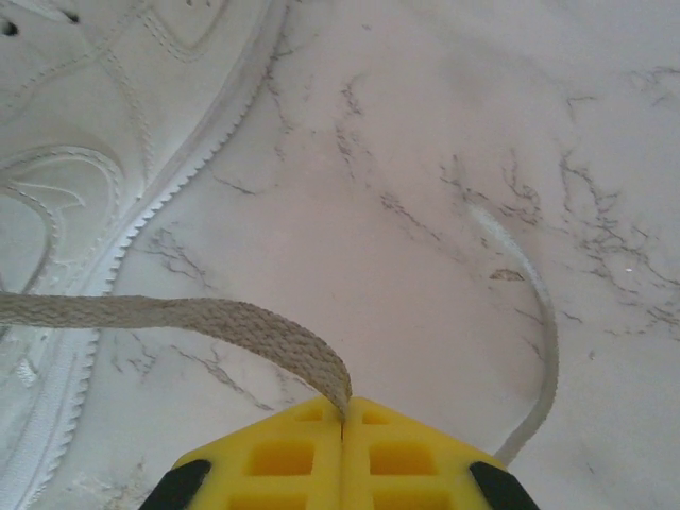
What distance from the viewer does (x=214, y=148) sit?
0.17m

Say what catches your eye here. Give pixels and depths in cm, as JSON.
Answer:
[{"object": "shoe", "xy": [96, 138], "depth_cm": 11.4}]

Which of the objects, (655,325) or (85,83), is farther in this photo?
(655,325)

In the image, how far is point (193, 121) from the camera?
14.5cm

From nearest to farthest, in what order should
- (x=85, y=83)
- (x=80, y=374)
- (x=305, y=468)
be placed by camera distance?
1. (x=305, y=468)
2. (x=85, y=83)
3. (x=80, y=374)

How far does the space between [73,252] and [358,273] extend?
0.10 metres

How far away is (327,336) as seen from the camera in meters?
0.17

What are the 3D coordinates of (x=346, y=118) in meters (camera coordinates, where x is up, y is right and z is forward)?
(0.061, 0.003, 0.183)

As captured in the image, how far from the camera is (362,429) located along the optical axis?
75 mm

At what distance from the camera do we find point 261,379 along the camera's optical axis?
0.17 metres

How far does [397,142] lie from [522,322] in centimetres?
9.3

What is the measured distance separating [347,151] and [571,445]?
0.506ft

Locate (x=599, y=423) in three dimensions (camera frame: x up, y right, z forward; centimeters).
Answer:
(-6.9, 10.8, 17.2)

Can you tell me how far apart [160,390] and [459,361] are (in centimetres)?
12.1

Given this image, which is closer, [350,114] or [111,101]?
[111,101]

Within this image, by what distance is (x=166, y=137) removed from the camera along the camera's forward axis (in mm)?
135

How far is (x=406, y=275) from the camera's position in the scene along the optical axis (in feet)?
0.58

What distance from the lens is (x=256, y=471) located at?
0.07 m
